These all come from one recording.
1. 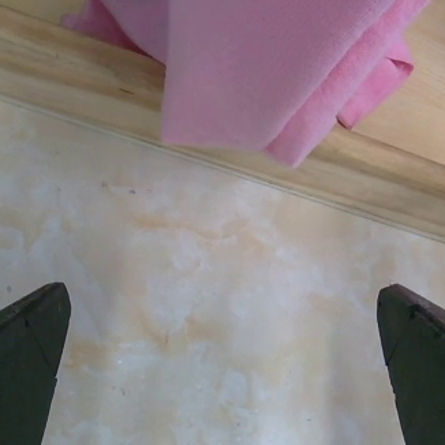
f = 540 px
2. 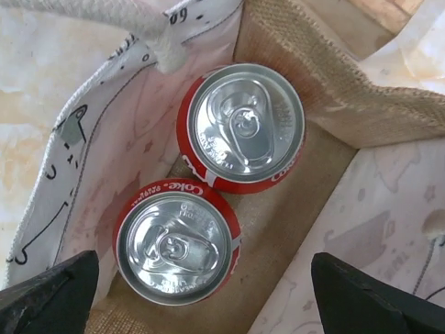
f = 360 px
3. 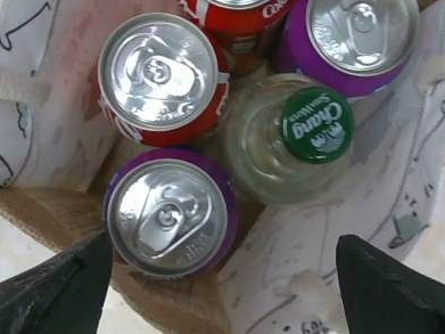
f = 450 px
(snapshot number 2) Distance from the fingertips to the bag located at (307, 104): 8.6 cm.
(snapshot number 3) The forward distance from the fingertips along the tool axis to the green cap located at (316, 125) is 3.0 cm.
